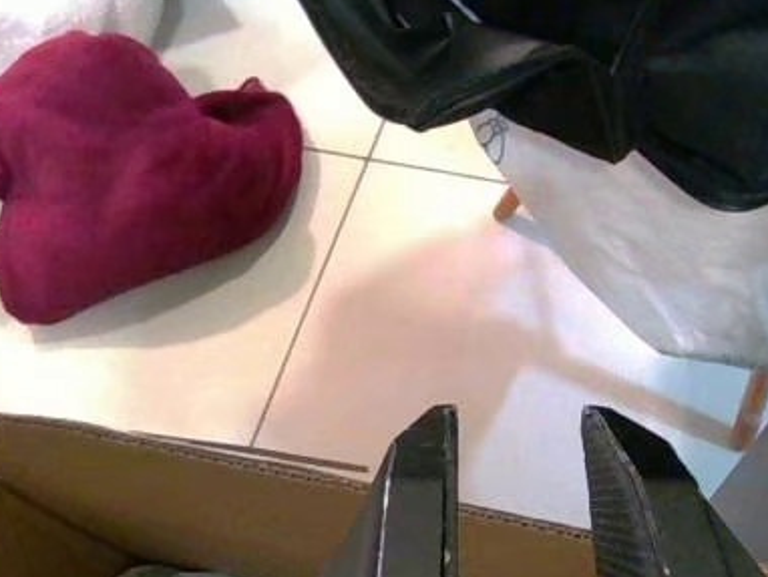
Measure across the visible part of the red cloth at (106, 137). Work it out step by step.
Physical size: about 25.8 cm
Opposite edges: (65, 34), (163, 276)
Size in the image = sqrt((163 - 65)^2 + (276 - 34)^2) = 261 px
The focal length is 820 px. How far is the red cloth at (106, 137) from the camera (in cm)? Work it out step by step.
Distance = focal length * physical size / size in the image = 820 * 25.8 / 261 = 81.1 cm
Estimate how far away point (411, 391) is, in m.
0.839
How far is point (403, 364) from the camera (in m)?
0.854
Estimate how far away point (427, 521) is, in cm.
8.1
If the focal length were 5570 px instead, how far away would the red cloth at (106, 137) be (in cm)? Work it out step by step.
Distance = focal length * physical size / size in the image = 5570 * 25.8 / 261 = 550.6 cm
